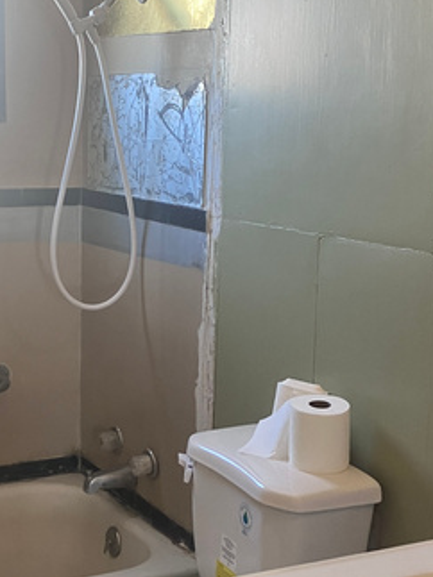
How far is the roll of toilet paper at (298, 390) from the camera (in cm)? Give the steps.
Edge pixels: (272, 406), (324, 390)
Actual span ≈ 10.3 cm
Apparent span = sqrt((324 - 272)^2 + (406 - 390)^2) = 54 px
Focal length ≈ 1060 px
Distance = focal length * actual span / apparent span = 1060 * 10.3 / 54 = 202.2 cm
